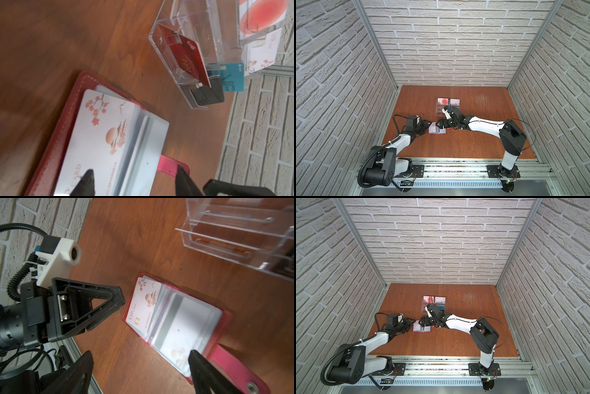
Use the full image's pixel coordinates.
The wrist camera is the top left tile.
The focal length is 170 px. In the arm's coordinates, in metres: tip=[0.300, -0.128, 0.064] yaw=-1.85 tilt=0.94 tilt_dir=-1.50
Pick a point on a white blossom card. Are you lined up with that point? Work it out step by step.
White blossom card: pixel (98, 132)
Going straight down, the gripper lands at: (86, 149)
Offset right in the image: about 0.011 m
Offset up in the image: about 0.007 m
Image right, in the arm's axes = (cos(yaw), sin(yaw)) = (cos(-1.85), sin(-1.85)) = (-0.276, -0.961)
Image up, in the arm's axes = (-sin(yaw), cos(yaw)) = (0.961, -0.276)
Move = offset right * image right + offset up * image up = 0.011 * (-0.276, -0.961) + 0.007 * (0.961, -0.276) = (0.004, -0.013) m
New position = tip + move = (0.300, -0.128) + (0.004, -0.013) = (0.304, -0.141) m
Distance to move = sqrt(0.004^2 + (-0.013)^2) = 0.014 m
Lined up (within 0.02 m)? 0.014 < 0.02, so yes
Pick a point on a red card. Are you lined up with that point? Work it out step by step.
Red card: pixel (183, 57)
Going straight down, the gripper lands at: (86, 149)
Offset right in the image: about 0.122 m
Offset up in the image: about 0.056 m
Image right, in the arm's axes = (cos(yaw), sin(yaw)) = (cos(-1.85), sin(-1.85)) = (-0.276, -0.961)
Image up, in the arm's axes = (-sin(yaw), cos(yaw)) = (0.961, -0.276)
Move = offset right * image right + offset up * image up = 0.122 * (-0.276, -0.961) + 0.056 * (0.961, -0.276) = (0.020, -0.133) m
New position = tip + move = (0.300, -0.128) + (0.020, -0.133) = (0.320, -0.261) m
Distance to move = sqrt(0.020^2 + (-0.133)^2) = 0.134 m
Lined up (within 0.02 m)? 0.134 >= 0.02, so no
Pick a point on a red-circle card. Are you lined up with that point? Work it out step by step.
Red-circle card: pixel (263, 3)
Going straight down, the gripper lands at: (86, 149)
Offset right in the image: about 0.183 m
Offset up in the image: about 0.113 m
Image right, in the arm's axes = (cos(yaw), sin(yaw)) = (cos(-1.85), sin(-1.85)) = (-0.276, -0.961)
Image up, in the arm's axes = (-sin(yaw), cos(yaw)) = (0.961, -0.276)
Move = offset right * image right + offset up * image up = 0.183 * (-0.276, -0.961) + 0.113 * (0.961, -0.276) = (0.058, -0.207) m
New position = tip + move = (0.300, -0.128) + (0.058, -0.207) = (0.358, -0.335) m
Distance to move = sqrt(0.058^2 + (-0.207)^2) = 0.215 m
Lined up (within 0.02 m)? 0.215 >= 0.02, so no
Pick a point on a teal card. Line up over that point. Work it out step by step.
Teal card: pixel (233, 78)
Going straight down, the gripper lands at: (86, 149)
Offset right in the image: about 0.232 m
Offset up in the image: about 0.022 m
Image right, in the arm's axes = (cos(yaw), sin(yaw)) = (cos(-1.85), sin(-1.85)) = (-0.276, -0.961)
Image up, in the arm's axes = (-sin(yaw), cos(yaw)) = (0.961, -0.276)
Move = offset right * image right + offset up * image up = 0.232 * (-0.276, -0.961) + 0.022 * (0.961, -0.276) = (-0.043, -0.229) m
New position = tip + move = (0.300, -0.128) + (-0.043, -0.229) = (0.257, -0.357) m
Distance to move = sqrt((-0.043)^2 + (-0.229)^2) = 0.233 m
Lined up before moving (within 0.02 m)? 0.233 >= 0.02, so no
